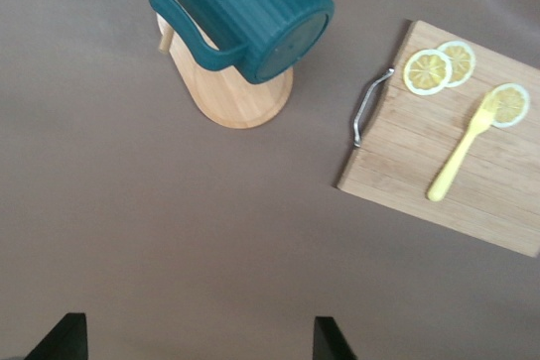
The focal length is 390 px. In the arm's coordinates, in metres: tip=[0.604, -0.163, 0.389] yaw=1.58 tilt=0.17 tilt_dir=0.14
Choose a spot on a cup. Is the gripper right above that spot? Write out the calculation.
Cup: at (253, 5)
Going straight down, the gripper lands at: (211, 166)
Error right in the picture: about 0.032 m
Error up in the picture: about 0.153 m
Picture right, in the arm's axes = (cos(yaw), sin(yaw)) = (cos(1.58), sin(1.58)) = (-0.009, 1.000)
Picture up, in the arm's axes = (-sin(yaw), cos(yaw)) = (-1.000, -0.009)
Move = error right * picture right + error up * picture up = 0.032 * (-0.009, 1.000) + 0.153 * (-1.000, -0.009) = (-0.153, 0.031) m
Goal = tip + move = (0.604, -0.163) + (-0.153, 0.031) = (0.451, -0.132) m
Length of the move = sqrt((-0.153)^2 + 0.031^2) = 0.156 m
Lined up (within 0.02 m)? 0.156 >= 0.02, so no
